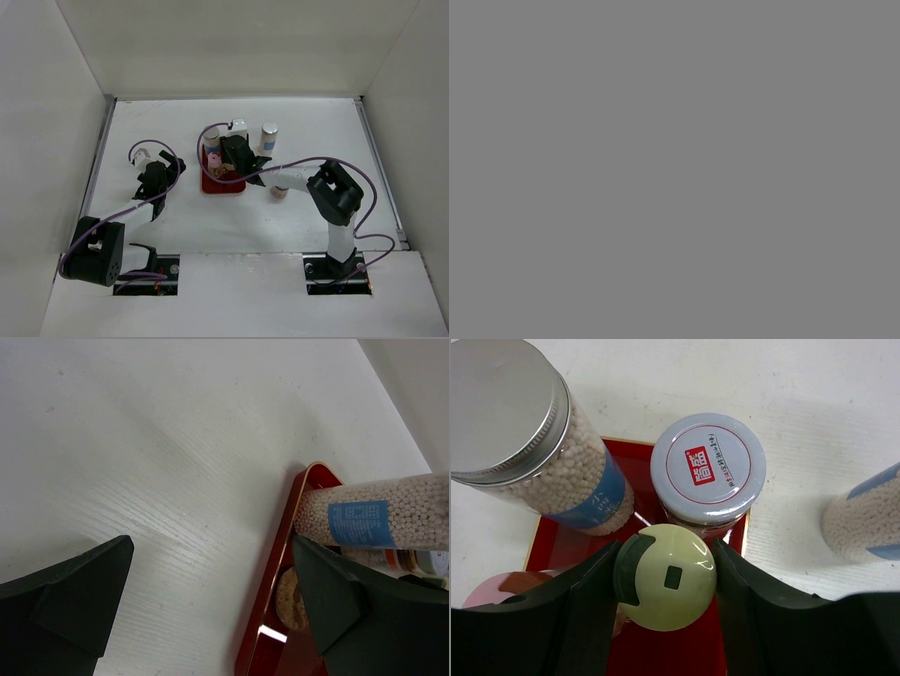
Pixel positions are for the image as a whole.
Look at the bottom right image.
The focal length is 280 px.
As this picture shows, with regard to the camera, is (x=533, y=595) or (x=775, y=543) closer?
(x=533, y=595)

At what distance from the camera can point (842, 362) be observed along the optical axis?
26.8cm

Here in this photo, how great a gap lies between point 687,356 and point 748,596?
0.889 feet

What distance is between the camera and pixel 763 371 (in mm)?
271

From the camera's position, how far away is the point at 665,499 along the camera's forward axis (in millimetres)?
142

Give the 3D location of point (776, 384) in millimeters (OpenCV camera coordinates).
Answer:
(97, -122, 266)

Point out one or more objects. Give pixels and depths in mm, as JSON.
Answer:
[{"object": "red tray", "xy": [567, 546], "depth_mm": 235}, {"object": "cream-capped bottle", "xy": [668, 581], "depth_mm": 120}]

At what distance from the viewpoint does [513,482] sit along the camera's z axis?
106 millimetres

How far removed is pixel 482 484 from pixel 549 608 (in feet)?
0.217

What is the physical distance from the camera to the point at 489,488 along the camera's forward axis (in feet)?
0.350

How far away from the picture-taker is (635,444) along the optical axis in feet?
0.776

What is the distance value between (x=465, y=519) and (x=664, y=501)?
0.706 ft

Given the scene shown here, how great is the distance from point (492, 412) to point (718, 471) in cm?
10.0

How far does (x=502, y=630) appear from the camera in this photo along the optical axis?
48mm

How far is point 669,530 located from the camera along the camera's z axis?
0.127m

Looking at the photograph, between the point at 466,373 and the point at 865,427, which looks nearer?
the point at 466,373

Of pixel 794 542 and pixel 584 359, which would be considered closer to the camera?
pixel 794 542

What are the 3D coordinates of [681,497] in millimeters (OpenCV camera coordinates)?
(2, -6, 141)
